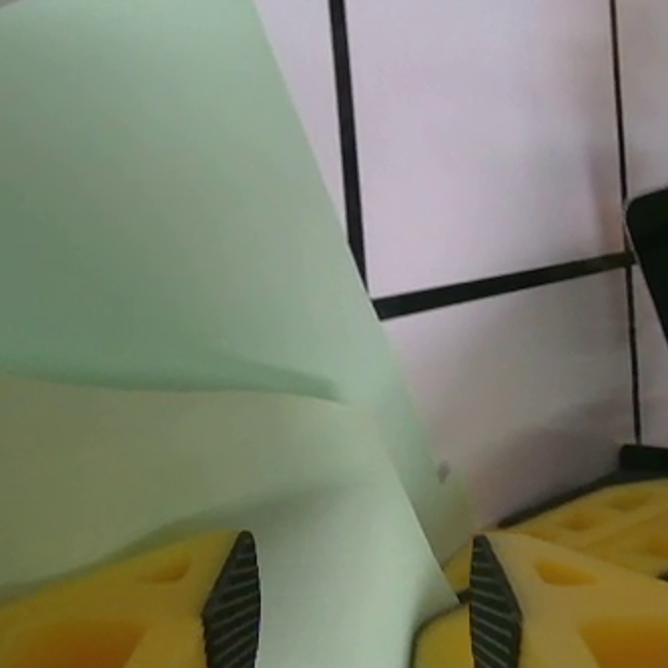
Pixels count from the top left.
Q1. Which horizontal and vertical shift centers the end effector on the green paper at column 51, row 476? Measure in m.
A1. The move is 0.036 m left and 0.011 m up.

